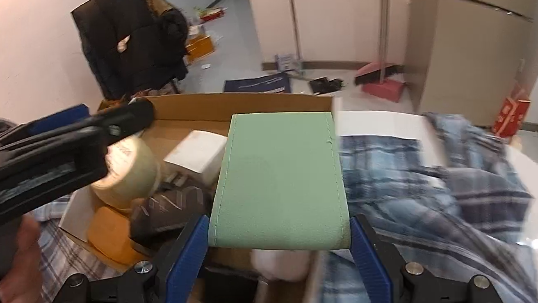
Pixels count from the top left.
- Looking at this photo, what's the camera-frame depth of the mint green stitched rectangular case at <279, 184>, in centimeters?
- About 13.4cm.
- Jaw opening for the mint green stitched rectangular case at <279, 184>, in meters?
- About 0.068m.
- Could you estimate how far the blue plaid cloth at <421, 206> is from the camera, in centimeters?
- About 16.3cm.
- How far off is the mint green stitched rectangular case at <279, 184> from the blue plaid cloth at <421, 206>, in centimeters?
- About 11.2cm.
